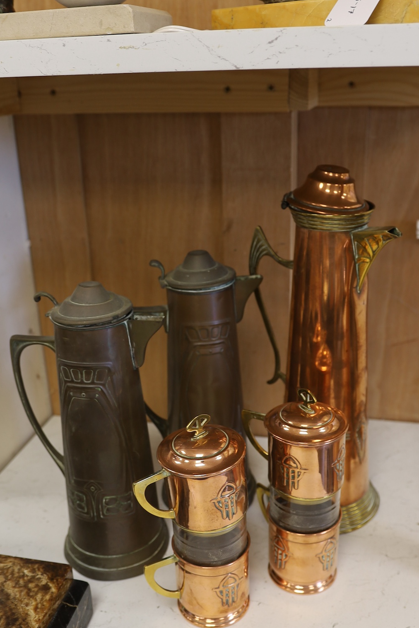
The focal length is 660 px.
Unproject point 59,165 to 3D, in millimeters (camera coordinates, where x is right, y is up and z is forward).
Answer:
(-225, 224, 991)

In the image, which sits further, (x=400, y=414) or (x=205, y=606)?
(x=400, y=414)

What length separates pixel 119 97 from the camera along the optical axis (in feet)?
2.97

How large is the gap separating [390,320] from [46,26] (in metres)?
0.66

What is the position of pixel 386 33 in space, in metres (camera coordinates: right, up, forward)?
(0.14, 0.21, 0.50)

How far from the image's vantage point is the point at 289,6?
1.84ft

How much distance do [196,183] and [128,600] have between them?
0.57 metres

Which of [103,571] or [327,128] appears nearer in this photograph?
[103,571]

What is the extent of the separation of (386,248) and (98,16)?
570 mm

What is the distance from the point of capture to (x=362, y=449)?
80 cm

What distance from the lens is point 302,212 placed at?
724 mm

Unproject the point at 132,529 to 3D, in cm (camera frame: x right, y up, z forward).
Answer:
(-9, -25, 74)

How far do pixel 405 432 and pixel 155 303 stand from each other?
45 cm

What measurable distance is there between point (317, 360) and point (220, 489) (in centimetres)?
21

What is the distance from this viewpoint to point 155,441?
3.35 feet

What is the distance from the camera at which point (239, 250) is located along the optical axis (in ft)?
3.18

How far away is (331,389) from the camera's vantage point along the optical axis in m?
0.77

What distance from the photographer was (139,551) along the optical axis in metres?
0.76

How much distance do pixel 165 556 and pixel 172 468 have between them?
215mm

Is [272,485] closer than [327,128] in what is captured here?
Yes

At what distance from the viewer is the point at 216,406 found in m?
0.80
